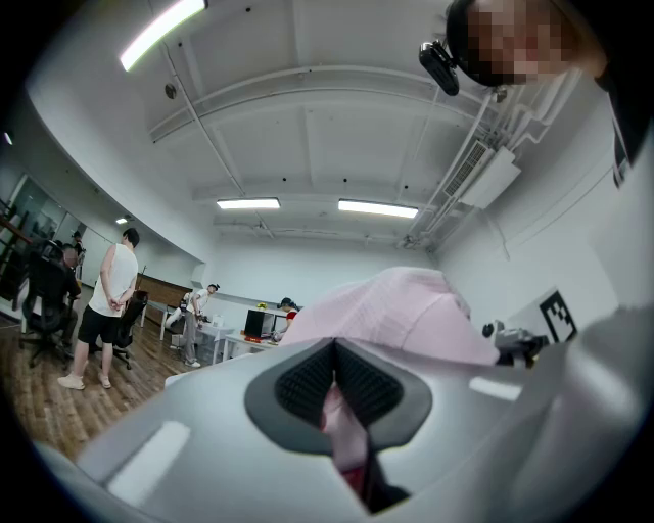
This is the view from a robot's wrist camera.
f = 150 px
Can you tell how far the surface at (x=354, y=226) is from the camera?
Estimated at 117.6 in.
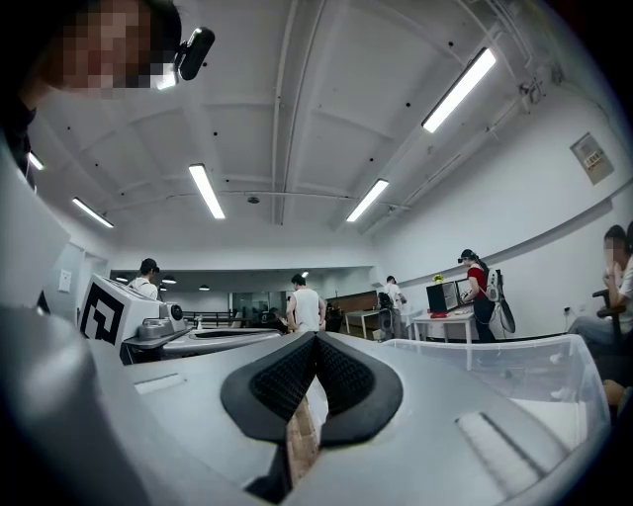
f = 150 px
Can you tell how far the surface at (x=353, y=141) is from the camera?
Estimated at 72.2 in.
